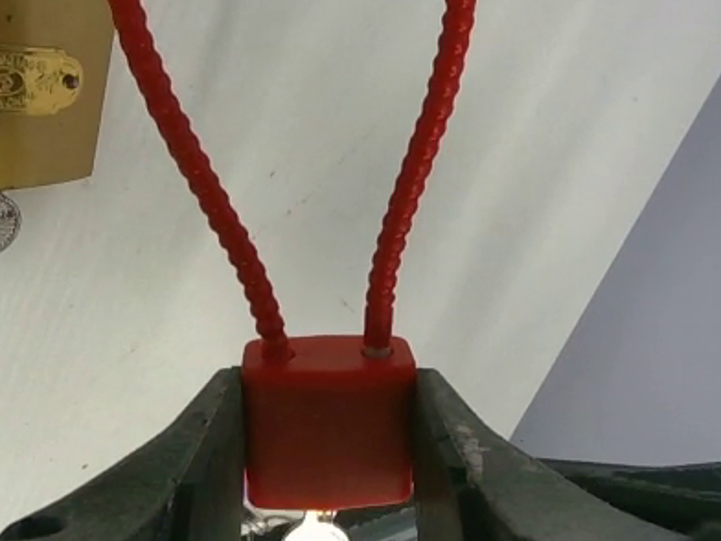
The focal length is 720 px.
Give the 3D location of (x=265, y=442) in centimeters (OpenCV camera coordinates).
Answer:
(-1.8, 3.3, 13.5)

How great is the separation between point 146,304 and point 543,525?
17.5cm

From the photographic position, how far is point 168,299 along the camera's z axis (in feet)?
0.76

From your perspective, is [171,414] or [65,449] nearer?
[65,449]

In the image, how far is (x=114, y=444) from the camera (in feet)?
0.80

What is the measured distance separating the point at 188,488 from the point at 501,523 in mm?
37

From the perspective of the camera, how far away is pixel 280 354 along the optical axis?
137 millimetres

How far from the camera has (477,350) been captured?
0.48 meters

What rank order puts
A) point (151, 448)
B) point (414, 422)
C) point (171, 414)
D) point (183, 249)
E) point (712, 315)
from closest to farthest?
point (151, 448), point (414, 422), point (183, 249), point (171, 414), point (712, 315)

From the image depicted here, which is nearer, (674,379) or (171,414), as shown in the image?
(171,414)

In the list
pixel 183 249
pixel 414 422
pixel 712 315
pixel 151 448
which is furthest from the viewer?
pixel 712 315

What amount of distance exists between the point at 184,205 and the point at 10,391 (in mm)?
73

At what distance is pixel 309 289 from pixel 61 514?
21.4 centimetres

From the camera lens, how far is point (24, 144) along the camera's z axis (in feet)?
0.50

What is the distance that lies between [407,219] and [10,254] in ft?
0.36

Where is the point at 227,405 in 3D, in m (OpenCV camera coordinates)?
(-0.023, 0.023, 0.121)

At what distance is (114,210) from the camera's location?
198 millimetres

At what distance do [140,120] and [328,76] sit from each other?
72 millimetres

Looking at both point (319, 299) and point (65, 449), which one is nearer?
point (65, 449)

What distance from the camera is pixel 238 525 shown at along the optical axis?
0.12 meters

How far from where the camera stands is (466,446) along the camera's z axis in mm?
101

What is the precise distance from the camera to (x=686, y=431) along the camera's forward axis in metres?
0.64

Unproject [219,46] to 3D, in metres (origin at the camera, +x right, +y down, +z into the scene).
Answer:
(-0.039, -0.062, 0.200)
